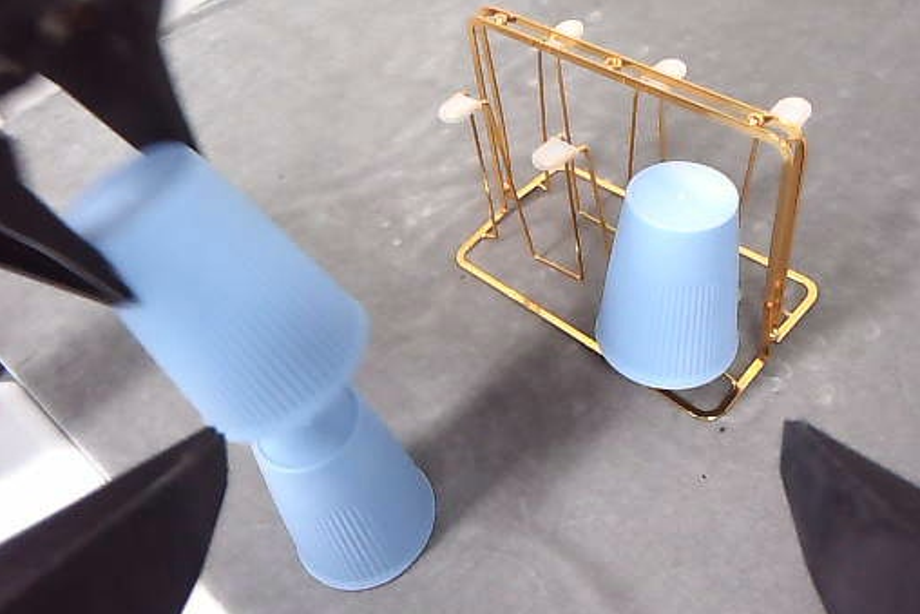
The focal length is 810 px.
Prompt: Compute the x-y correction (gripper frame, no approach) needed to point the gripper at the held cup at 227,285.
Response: 0.099 m left and 0.044 m down.

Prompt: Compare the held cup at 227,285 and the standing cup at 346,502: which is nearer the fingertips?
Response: The held cup.

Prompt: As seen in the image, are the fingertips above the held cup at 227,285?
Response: No.

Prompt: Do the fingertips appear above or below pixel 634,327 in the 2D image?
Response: Below.

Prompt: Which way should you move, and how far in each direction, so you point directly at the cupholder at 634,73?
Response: 0.071 m right and 0.004 m up.

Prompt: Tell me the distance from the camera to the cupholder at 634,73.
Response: About 0.441 m.

